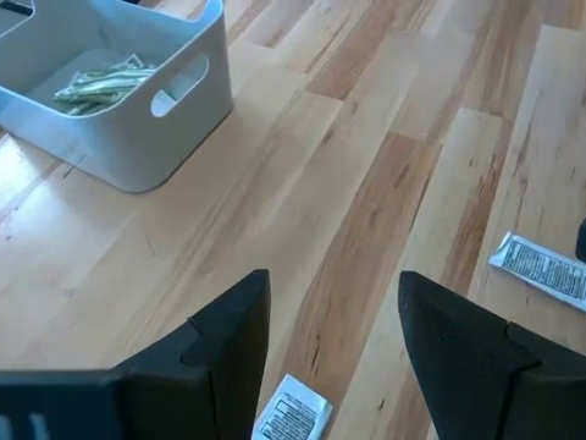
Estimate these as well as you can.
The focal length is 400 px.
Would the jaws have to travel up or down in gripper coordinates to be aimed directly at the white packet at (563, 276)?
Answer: down
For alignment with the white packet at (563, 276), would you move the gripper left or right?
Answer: right
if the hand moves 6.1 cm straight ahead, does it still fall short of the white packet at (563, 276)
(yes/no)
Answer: yes
